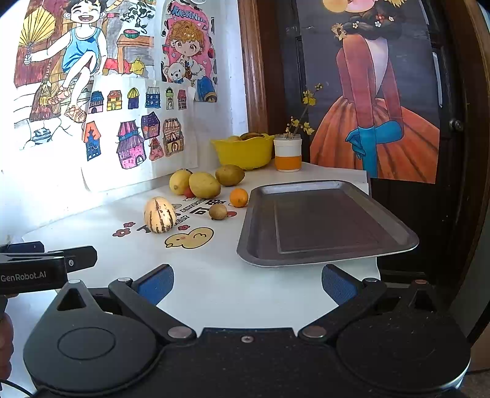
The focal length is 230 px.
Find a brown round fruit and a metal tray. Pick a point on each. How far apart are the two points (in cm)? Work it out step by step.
Brown round fruit: pixel (218, 211), depth ≈ 35.5 cm
Metal tray: pixel (322, 220), depth ≈ 31.7 cm
Gap in the image plane ≈ 15.2 cm
Depth gap = 35.5 − 31.7 = 3.8 cm
Total distance = √(gap in the image plane² + depth gap²) = √(15.2² + 3.8²) = 15.7 cm
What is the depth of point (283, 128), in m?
0.92
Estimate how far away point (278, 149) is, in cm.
63.8
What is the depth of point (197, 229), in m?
0.33
